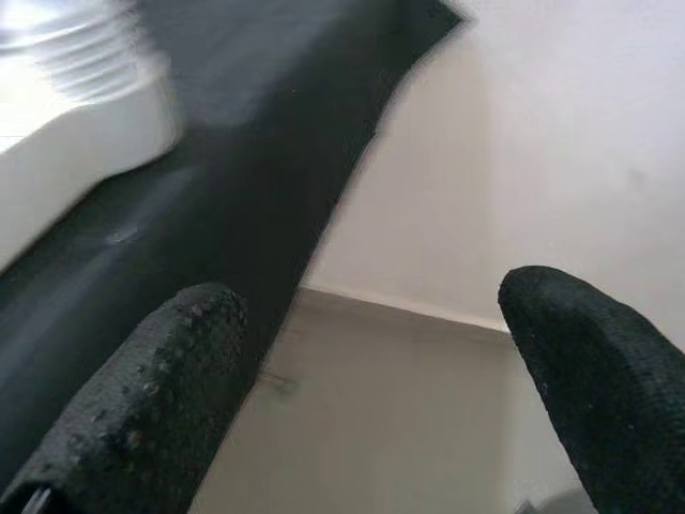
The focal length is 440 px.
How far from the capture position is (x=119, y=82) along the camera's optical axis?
0.621 feet

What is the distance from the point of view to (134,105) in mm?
195

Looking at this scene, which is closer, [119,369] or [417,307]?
[119,369]

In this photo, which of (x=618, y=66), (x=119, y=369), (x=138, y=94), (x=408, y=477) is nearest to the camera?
(x=119, y=369)

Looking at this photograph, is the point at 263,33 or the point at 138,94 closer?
the point at 138,94

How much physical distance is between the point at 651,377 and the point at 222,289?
0.077 m

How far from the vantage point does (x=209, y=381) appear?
0.255ft

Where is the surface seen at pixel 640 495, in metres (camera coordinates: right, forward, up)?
(0.042, 0.063, -0.034)

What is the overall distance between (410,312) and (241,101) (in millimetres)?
702

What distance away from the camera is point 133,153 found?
7.96 inches

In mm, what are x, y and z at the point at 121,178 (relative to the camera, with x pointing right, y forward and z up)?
(-104, 202, 36)

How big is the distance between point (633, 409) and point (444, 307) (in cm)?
80.7

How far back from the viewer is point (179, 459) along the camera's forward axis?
0.068 m

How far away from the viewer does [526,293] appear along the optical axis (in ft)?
0.291

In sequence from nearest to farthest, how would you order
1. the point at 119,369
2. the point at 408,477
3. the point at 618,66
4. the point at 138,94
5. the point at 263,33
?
the point at 119,369, the point at 138,94, the point at 263,33, the point at 618,66, the point at 408,477

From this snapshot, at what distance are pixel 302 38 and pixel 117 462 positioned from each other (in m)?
0.311

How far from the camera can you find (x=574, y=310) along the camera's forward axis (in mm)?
75

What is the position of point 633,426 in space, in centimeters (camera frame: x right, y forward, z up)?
(4.2, 6.3, -2.5)

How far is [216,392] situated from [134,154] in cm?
16.0

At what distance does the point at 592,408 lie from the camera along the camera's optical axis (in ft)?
0.234

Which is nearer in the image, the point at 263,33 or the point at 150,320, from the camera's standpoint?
the point at 150,320

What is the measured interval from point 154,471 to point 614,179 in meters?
0.645

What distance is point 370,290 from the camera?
893mm
